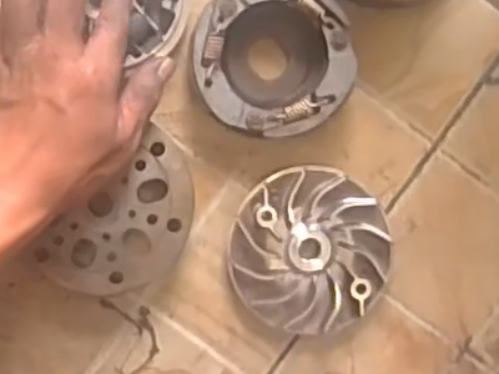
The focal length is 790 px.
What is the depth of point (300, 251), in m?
0.52
